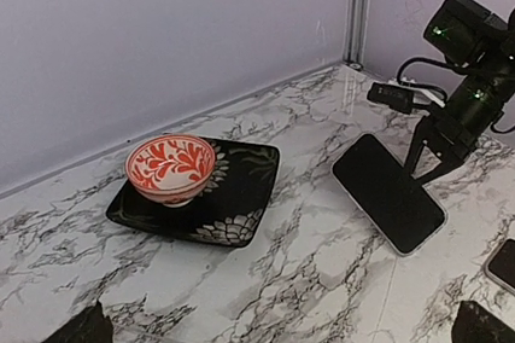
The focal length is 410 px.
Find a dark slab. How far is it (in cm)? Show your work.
Position in the image: (387, 192)
Opposite edges: (365, 213), (410, 173)
Size in pixels = sqrt((410 - 365)^2 + (213 - 173)^2) = 60 px
Physical size ≈ 7.2 cm
Depth = focal length * physical size / size in pixels = 410 * 7.2 / 60 = 49.2 cm
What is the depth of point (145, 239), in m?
0.47
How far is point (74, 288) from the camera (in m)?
0.40
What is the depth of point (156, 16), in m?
0.61
